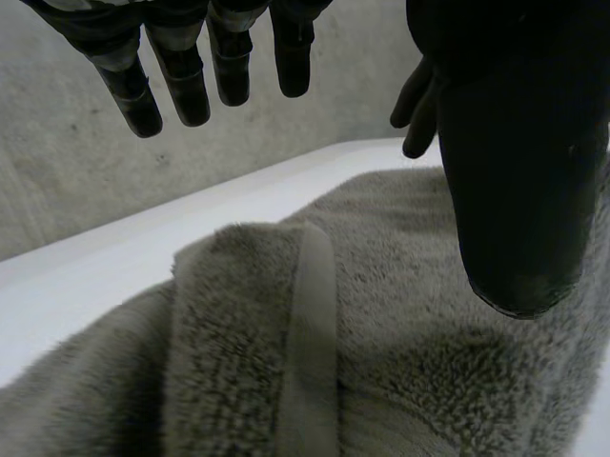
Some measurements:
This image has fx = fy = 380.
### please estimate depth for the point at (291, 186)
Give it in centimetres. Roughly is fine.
~59 cm

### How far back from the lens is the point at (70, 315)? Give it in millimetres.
~353 mm

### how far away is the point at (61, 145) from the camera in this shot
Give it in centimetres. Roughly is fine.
~54 cm

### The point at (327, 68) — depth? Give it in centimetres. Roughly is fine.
~88 cm

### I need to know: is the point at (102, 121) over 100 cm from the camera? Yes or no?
no

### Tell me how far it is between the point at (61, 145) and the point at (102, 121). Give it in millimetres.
~69 mm

